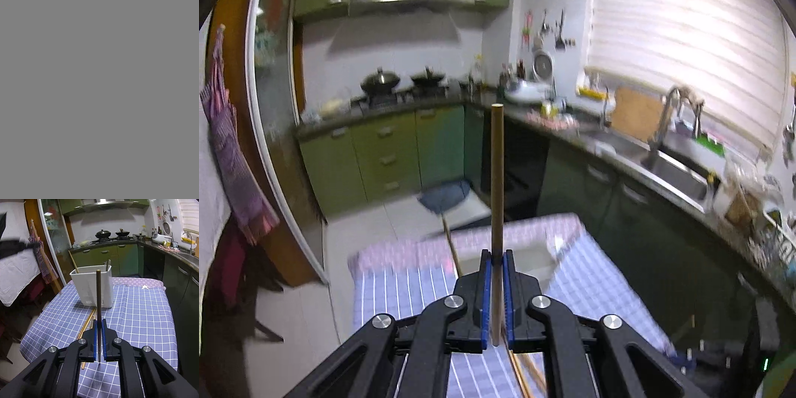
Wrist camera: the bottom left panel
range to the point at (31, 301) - 119.2 centimeters.
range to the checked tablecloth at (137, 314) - 32.9 centimeters.
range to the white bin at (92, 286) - 32.6 centimeters.
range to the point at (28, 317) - 150.3 centimeters.
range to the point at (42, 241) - 96.4 centimeters.
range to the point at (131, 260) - 167.1 centimeters.
